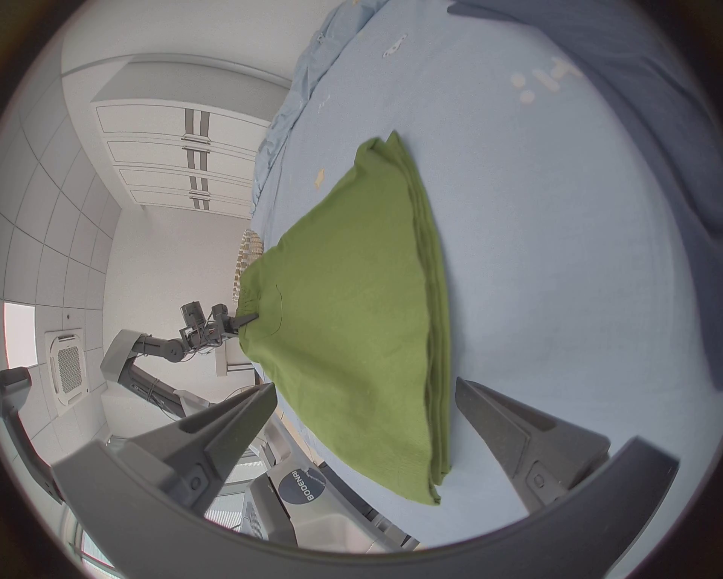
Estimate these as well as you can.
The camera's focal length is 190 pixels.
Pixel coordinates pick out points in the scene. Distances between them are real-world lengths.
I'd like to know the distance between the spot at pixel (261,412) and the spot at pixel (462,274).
They're about 12 centimeters apart.
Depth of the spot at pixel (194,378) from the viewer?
I'd say 241 centimeters.
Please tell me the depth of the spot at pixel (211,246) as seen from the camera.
It's 237 centimeters away.
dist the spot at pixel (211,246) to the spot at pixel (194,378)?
They're about 213 centimeters apart.
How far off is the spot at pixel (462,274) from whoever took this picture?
Maybe 10 centimeters.
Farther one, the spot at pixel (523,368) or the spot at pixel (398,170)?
It's the spot at pixel (398,170).
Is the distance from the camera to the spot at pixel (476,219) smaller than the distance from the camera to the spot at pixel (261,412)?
No
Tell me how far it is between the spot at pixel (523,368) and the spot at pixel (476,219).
Looks like 8 centimeters.
